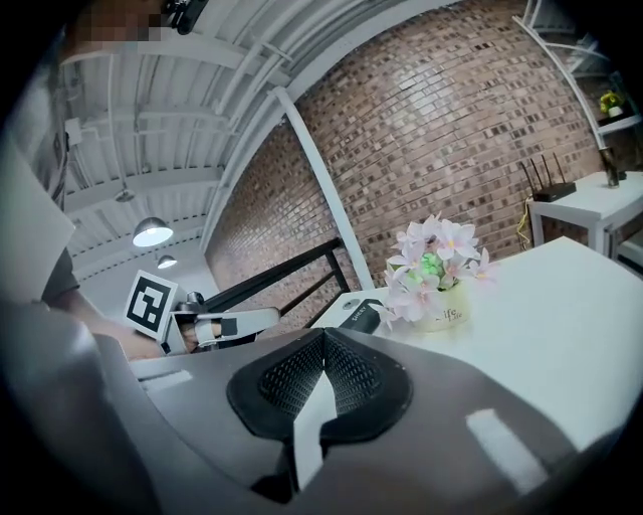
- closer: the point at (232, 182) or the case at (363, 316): case at (363, 316)
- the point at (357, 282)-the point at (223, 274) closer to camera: point at (357, 282)
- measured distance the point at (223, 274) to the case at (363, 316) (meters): 4.33
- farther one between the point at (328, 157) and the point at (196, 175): point at (196, 175)
